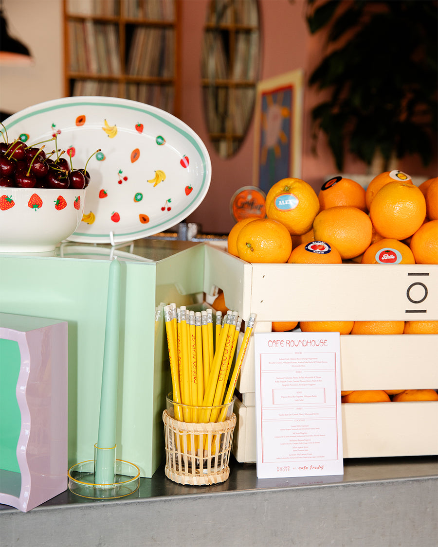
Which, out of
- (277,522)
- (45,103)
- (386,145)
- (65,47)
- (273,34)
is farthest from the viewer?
(65,47)

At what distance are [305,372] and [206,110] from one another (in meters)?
3.80

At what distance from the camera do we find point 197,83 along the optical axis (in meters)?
4.49

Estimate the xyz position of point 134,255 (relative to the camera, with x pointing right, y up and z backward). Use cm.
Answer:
(-14, 3, -94)

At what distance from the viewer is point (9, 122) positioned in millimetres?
1065

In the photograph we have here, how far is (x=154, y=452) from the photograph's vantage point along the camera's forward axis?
2.90 feet

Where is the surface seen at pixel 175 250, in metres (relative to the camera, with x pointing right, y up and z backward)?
(-0.08, 0.04, -1.05)

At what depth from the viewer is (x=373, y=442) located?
0.92m

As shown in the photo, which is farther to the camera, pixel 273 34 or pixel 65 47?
pixel 65 47

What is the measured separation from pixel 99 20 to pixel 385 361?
4.24 metres

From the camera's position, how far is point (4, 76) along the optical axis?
463 centimetres

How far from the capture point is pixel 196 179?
1088 mm

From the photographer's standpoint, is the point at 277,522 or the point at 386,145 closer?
the point at 277,522

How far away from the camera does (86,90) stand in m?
4.50

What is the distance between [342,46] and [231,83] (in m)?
1.37

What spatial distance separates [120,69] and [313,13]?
2.15m

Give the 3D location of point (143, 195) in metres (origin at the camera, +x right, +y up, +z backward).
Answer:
(-0.14, 0.15, -1.10)

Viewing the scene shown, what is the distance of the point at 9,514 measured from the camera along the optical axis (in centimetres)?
77

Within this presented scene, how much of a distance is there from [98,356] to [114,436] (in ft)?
0.40

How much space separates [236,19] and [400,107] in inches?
69.0

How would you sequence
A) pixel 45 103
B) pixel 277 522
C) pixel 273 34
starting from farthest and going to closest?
pixel 273 34 → pixel 45 103 → pixel 277 522

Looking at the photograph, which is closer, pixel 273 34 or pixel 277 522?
pixel 277 522

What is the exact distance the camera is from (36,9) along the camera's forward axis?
4555 mm
